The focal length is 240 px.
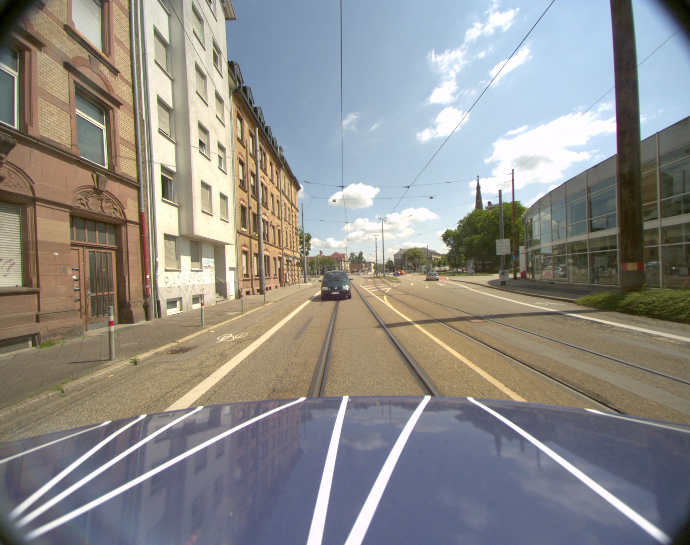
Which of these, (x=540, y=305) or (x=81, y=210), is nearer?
(x=81, y=210)

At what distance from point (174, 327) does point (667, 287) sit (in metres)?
20.2

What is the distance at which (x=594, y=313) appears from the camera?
8.17m

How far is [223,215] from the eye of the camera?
44.9ft

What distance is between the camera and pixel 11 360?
5110mm

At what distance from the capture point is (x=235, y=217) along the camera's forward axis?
15944 mm

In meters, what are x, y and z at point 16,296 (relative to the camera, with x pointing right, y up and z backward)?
(-7.34, -0.46, -5.39)

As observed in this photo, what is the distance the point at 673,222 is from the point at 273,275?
25455mm

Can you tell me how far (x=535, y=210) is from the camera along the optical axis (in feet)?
72.5

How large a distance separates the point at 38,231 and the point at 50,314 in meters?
2.00

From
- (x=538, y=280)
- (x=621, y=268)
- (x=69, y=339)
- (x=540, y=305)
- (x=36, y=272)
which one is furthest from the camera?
(x=538, y=280)

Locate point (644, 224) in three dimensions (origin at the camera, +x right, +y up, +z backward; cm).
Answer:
(1396, 235, -1134)

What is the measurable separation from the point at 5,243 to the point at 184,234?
534 centimetres

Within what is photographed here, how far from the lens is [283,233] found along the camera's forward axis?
28760 mm

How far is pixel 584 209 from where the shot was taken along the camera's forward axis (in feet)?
59.2

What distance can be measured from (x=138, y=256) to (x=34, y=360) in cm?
421

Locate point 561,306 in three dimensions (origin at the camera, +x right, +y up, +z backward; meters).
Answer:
(8.60, -1.25, -9.70)

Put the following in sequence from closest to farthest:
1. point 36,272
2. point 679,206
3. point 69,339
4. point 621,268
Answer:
point 36,272 → point 69,339 → point 621,268 → point 679,206

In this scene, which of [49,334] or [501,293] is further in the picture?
[501,293]

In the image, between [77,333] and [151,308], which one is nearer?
[77,333]

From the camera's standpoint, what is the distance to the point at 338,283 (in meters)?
14.0

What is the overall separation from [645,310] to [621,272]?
167 cm

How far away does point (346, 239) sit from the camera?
93.8ft
